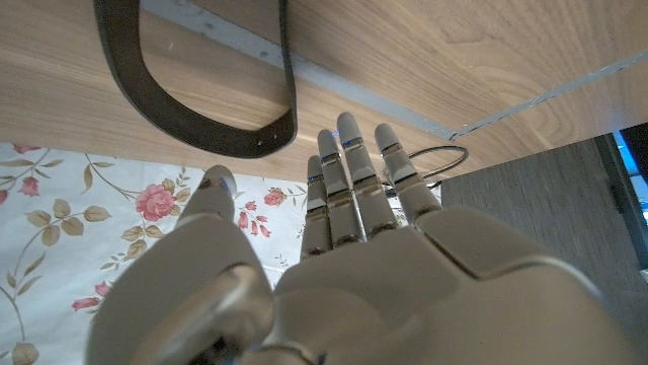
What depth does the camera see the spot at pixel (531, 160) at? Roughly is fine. Approximately 54 inches
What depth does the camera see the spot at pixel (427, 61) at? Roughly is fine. Approximately 7 inches
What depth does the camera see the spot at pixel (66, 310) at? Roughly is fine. Approximately 10 inches
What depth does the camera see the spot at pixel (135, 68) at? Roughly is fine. Approximately 6 inches
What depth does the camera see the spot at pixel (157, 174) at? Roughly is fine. Approximately 13 inches
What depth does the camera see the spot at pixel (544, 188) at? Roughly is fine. Approximately 51 inches
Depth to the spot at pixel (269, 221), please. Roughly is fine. Approximately 16 inches
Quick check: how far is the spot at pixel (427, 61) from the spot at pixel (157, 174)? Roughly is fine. Approximately 15 inches
